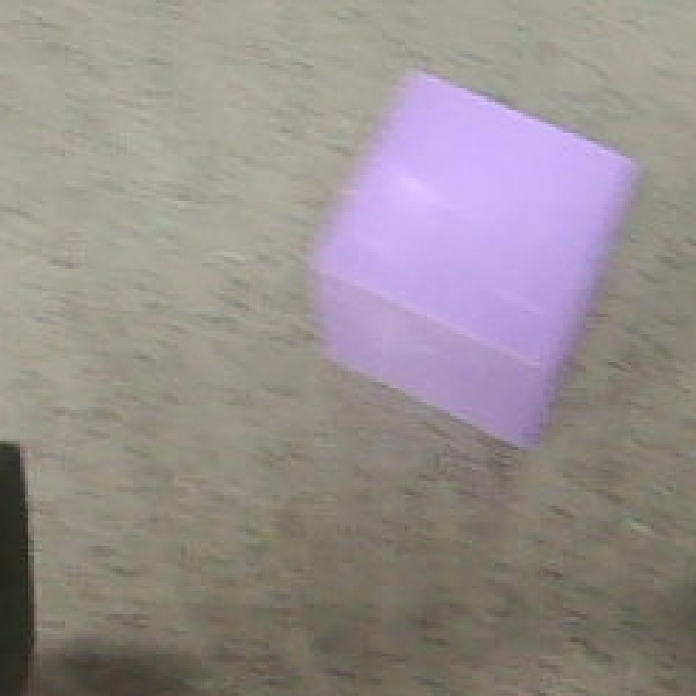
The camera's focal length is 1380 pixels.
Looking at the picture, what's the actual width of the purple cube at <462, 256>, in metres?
Around 0.062 m across.
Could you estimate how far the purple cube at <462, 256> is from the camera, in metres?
It's 0.320 m away.
